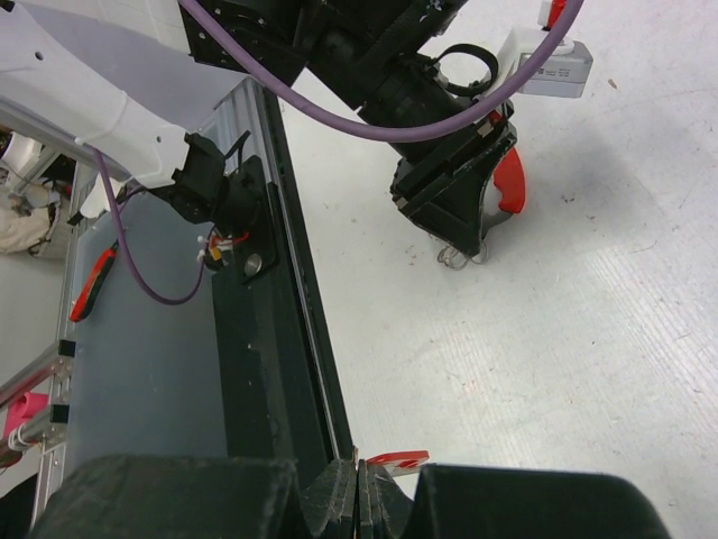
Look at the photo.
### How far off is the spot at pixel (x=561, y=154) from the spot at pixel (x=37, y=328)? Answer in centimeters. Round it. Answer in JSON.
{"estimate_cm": 256}

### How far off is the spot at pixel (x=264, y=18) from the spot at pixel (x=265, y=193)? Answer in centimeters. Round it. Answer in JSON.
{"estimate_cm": 34}

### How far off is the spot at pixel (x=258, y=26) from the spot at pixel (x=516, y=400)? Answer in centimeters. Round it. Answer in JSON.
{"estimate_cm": 31}

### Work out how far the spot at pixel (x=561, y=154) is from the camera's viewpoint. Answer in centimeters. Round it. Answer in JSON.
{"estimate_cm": 37}

